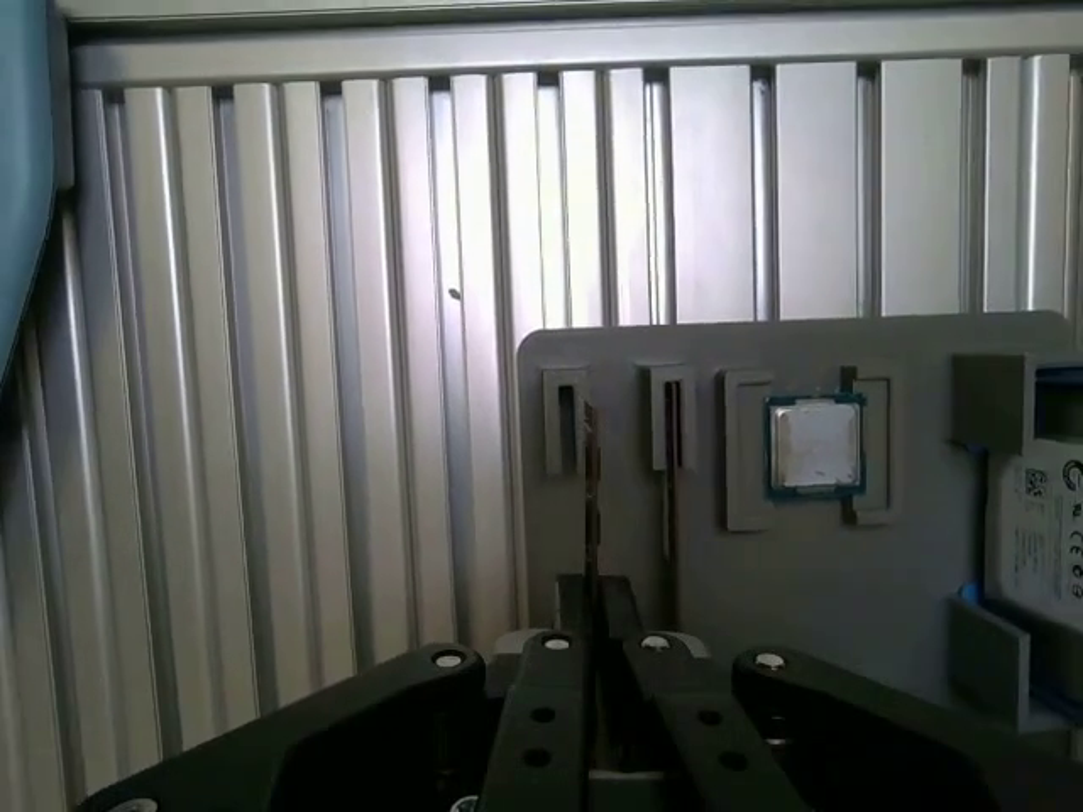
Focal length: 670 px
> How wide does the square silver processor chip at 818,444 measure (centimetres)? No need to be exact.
About 3 centimetres.
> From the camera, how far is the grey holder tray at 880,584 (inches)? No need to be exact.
Its depth is about 10 inches.
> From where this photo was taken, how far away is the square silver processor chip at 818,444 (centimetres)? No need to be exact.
Approximately 23 centimetres.
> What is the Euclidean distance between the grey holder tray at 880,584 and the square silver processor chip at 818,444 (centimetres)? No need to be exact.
Just about 6 centimetres.
